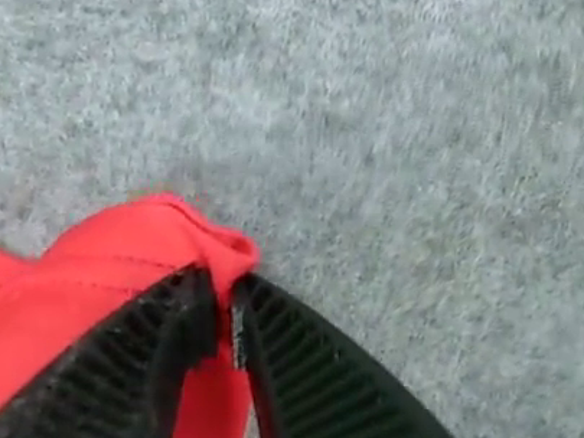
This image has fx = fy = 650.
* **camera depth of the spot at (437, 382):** 16.6 centimeters.
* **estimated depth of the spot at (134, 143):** 15.5 centimeters.
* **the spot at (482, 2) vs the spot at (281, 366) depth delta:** 6.0 centimeters.
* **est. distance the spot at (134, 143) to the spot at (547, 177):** 10.4 centimeters.
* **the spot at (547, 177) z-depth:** 17.1 centimeters.
